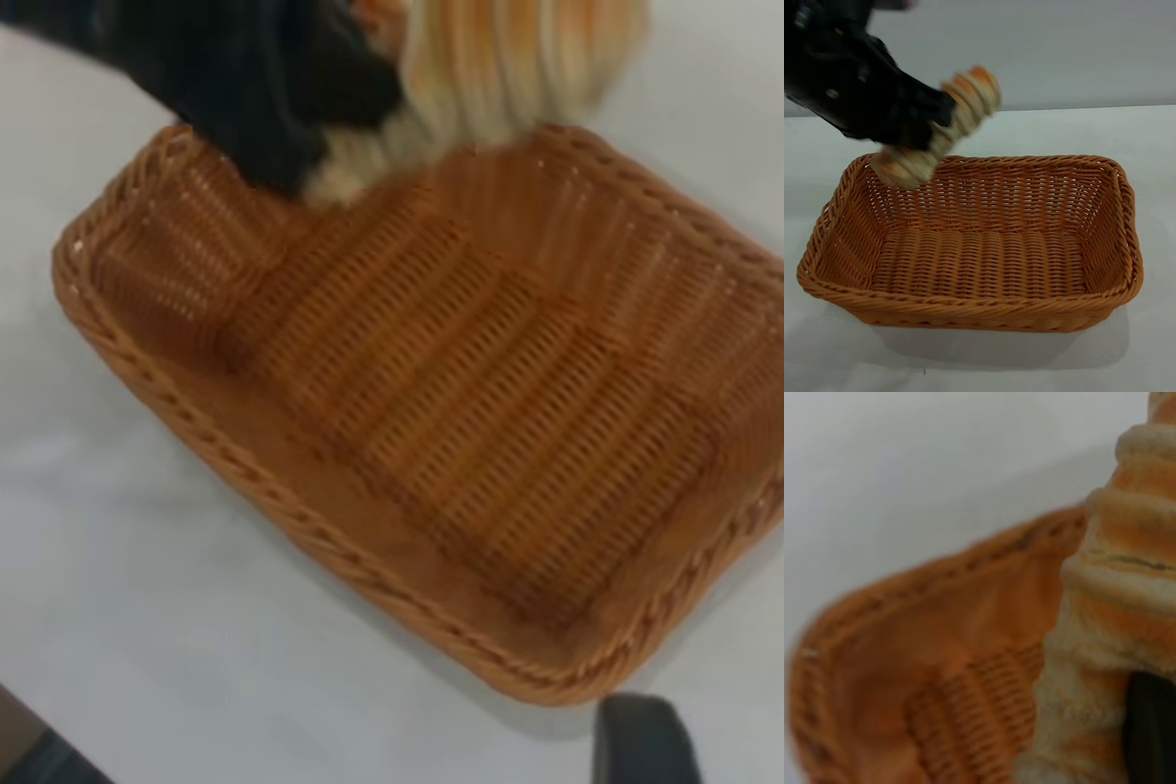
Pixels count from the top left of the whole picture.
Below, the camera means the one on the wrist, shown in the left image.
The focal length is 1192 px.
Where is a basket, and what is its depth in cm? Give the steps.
Pixel: (492, 413)
Opposite edges: (164, 129), (743, 551)
Apparent size = √((743 - 164)² + (551 - 129)²) = 716 px
Actual size ≈ 29.7 cm
Depth = focal length × actual size / apparent size = 1192 × 29.7 / 716 = 49.4 cm
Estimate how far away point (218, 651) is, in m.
0.532
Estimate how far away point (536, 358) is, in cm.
55.2
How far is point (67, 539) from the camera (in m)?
0.556
